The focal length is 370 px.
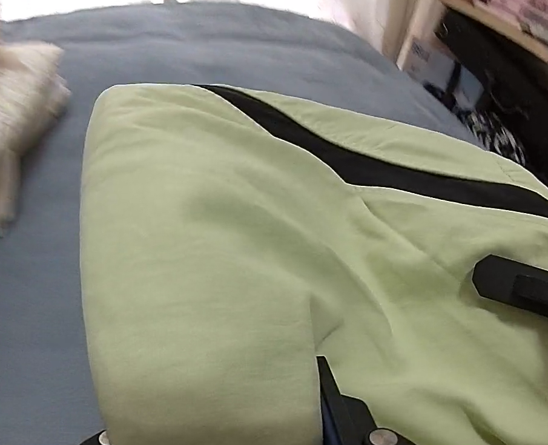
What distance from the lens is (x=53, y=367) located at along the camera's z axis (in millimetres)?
211

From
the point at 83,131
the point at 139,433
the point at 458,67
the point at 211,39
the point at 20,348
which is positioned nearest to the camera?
the point at 139,433

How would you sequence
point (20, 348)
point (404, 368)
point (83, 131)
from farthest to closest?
1. point (83, 131)
2. point (20, 348)
3. point (404, 368)

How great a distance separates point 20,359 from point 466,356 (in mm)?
282

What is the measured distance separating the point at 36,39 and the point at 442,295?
3.081 feet

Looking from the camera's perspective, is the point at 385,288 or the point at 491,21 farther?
the point at 491,21

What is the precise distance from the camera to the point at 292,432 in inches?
2.84

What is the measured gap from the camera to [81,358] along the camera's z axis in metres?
0.222

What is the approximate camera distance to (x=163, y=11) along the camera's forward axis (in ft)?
2.915

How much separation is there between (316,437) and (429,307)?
4.81 inches

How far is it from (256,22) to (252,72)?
366 mm

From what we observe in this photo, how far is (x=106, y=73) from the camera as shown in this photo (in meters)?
0.554

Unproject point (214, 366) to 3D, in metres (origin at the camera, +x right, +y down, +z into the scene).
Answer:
(-0.013, 0.032, 0.079)

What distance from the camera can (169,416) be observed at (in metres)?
0.068

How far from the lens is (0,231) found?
282mm

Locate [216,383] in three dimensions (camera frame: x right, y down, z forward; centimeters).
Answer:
(-1.2, 3.5, 7.6)

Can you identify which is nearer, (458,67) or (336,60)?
(336,60)

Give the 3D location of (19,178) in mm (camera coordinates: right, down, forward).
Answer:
(-275, -57, 342)

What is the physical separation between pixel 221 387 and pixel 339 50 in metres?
0.930

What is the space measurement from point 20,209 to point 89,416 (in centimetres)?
22.5

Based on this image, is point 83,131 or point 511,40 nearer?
point 83,131

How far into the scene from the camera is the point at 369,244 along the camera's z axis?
182 millimetres

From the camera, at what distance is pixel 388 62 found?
89.8 cm
